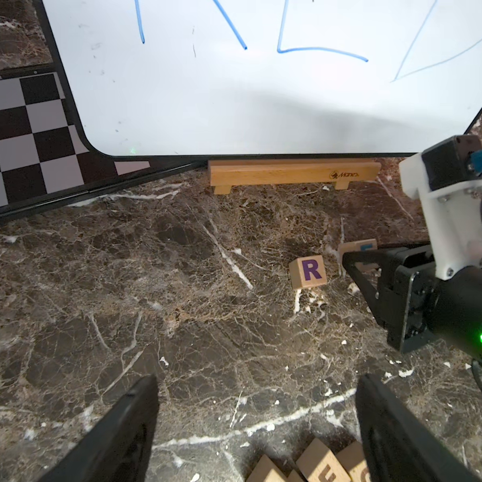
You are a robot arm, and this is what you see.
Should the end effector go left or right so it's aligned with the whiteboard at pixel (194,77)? From what I can see, left.
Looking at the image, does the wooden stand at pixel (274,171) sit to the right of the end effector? Yep.
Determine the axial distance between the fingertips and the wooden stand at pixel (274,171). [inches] Approximately 8.2 in.
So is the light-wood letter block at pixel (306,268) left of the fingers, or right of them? Pretty sure it's right.
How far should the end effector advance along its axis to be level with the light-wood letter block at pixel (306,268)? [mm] 175 mm forward.
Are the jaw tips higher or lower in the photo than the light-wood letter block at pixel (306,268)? In the photo, the jaw tips appear lower than the light-wood letter block at pixel (306,268).
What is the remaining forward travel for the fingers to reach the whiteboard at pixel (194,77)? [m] 0.186 m along the approach axis.
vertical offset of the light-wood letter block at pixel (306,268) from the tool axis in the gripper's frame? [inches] It's 2.8 in down.
